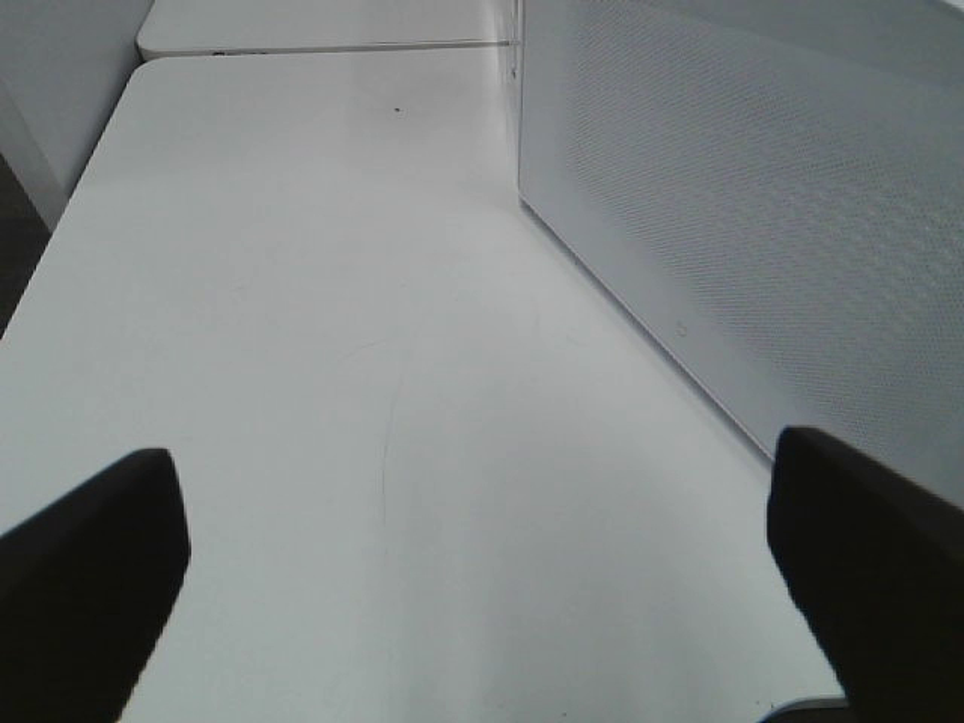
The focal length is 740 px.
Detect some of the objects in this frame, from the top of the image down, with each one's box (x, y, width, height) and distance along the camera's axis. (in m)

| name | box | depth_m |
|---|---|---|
| gray desk divider panel | [520, 0, 444, 505] | 0.321 |
| gray desk divider panel | [0, 0, 152, 229] | 0.584 |

